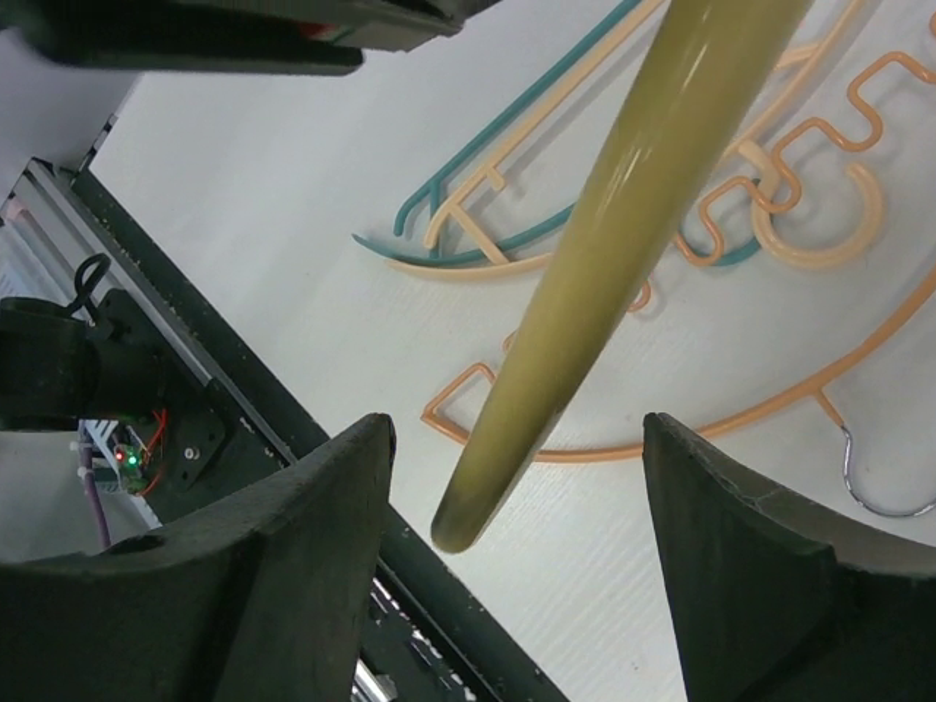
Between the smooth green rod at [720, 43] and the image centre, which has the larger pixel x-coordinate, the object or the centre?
The object.

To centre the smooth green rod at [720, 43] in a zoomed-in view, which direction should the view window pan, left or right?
Right.

